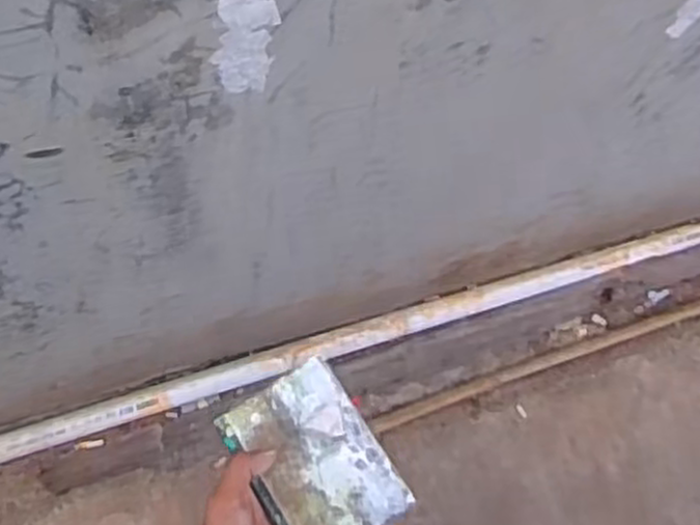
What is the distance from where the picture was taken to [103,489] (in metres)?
1.39

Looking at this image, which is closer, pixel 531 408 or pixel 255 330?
pixel 255 330

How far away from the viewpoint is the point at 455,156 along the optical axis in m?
0.97

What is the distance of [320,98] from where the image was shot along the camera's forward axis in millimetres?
741

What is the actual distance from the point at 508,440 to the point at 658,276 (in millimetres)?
439

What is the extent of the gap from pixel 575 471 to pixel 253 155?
104.4cm

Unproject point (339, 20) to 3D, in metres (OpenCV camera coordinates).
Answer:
(-0.009, -0.190, 0.635)

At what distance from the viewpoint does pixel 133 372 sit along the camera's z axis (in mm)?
1363

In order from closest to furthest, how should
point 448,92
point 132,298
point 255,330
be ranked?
1. point 448,92
2. point 132,298
3. point 255,330

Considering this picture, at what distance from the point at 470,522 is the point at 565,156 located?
2.359 feet

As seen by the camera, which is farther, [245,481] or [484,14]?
[484,14]

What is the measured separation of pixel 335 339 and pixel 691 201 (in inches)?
26.60

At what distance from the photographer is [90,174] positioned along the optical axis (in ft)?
2.36

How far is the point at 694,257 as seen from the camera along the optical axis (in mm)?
1682

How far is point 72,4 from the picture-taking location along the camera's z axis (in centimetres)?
51.1

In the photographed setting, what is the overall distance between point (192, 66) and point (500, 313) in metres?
1.07

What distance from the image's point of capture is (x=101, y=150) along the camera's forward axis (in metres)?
0.69

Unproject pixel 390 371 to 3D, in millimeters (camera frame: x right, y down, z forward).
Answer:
(70, 199, 1533)

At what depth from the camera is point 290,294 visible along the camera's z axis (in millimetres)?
1255

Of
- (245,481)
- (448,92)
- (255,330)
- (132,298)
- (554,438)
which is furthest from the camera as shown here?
(554,438)

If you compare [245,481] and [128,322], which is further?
[128,322]

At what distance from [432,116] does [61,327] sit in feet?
1.81

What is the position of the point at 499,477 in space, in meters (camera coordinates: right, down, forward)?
(0.263, 0.386, 1.549)
